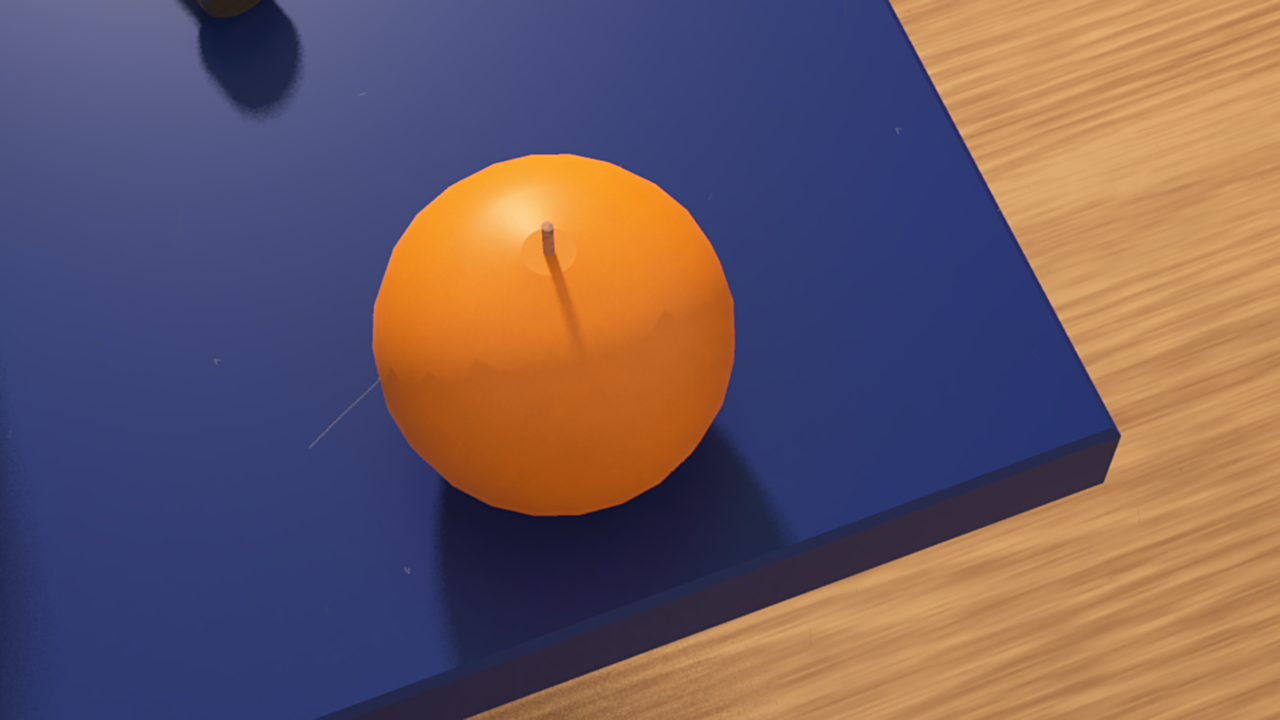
- Depth estimate for the surface at [99, 506], please.
- 584 mm
- Distance from camera: which is greater, the surface at [729, 581] or the surface at [1180, 625]?
- The surface at [1180, 625]
- Check the photo: how much farther is the surface at [239, 0] than the surface at [465, 376]?
- 112 mm
- distance from camera to the surface at [405, 470]?
- 588 mm
